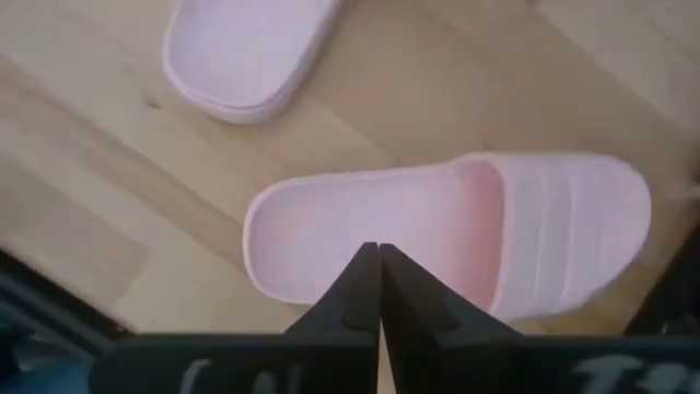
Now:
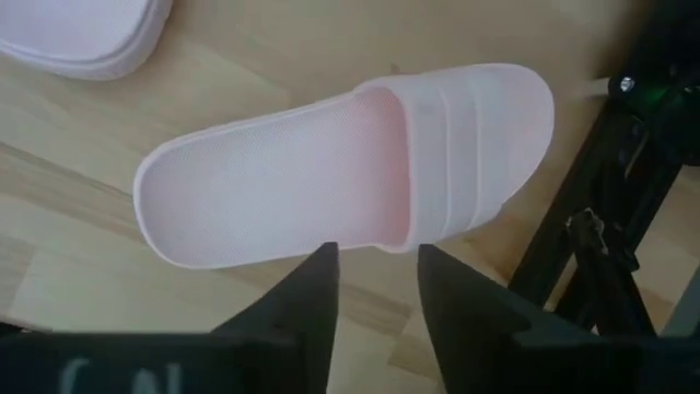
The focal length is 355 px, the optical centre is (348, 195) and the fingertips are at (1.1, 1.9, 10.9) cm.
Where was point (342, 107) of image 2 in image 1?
[441, 175]
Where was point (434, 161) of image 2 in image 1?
[527, 236]
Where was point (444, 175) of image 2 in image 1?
[535, 251]
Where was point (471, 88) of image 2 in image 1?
[569, 173]
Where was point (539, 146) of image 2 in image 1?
[634, 238]
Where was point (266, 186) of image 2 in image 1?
[361, 234]
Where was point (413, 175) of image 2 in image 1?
[505, 246]
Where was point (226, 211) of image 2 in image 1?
[321, 251]
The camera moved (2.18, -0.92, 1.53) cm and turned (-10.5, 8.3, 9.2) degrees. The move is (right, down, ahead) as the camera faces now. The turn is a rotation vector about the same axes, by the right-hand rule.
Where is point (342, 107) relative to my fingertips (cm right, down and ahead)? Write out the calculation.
In image 1: (441, 175)
Lens distortion: small
Without the rotation = (441, 175) rotated by (10.5, -8.3, -9.2) degrees = (380, 99)
Parallax in x = 380 - 342 = 38 px
Pixels from centre = 380 - 348 = 32 px
Depth = (focal length * move right - pixels from centre * move ahead) / parallax = (355 * 2.18 - 32 * 1.53) / 38 = (773.9 - 48.96) / 38 = 724.94 / 38 = 19.1 cm
Right of the camera = (x - centre x) * depth / focal length = (342 - 348) * 19.1 / 355 = -0.3 cm
Down from the camera = (y - centre y) * depth / focal length = (107 - 195) * 19.1 / 355 = -4.7 cm
From the fingertips = (right, down, depth) - fingertips = (-0.3, -4.7, 19.1) - (1.1, 1.9, 10.9) = (-1.4, -6.6, 8.2) cm
If I closed now, would that point be between the fingertips? no
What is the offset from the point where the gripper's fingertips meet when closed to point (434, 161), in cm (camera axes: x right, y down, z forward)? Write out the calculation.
In image 1: (527, 236)
Lens distortion: small
Without the rotation = (527, 236) rotated by (10.5, -8.3, -9.2) degrees = (466, 147)
Parallax in x = 466 - 434 = 32 px
Pixels from centre = 466 - 348 = 118 px
Depth = (focal length * move right - pixels from centre * move ahead) / parallax = (355 * 2.18 - 118 * 1.53) / 32 = (773.9 - 180.54) / 32 = 593.36 / 32 = 18.5 cm
Right of the camera = (x - centre x) * depth / focal length = (434 - 348) * 18.5 / 355 = 4.5 cm
Down from the camera = (y - centre y) * depth / focal length = (161 - 195) * 18.5 / 355 = -1.8 cm
From the fingertips = (right, down, depth) - fingertips = (4.5, -1.8, 18.5) - (1.1, 1.9, 10.9) = (3.4, -3.7, 7.6) cm
If I closed now, would that point be between the fingertips? no
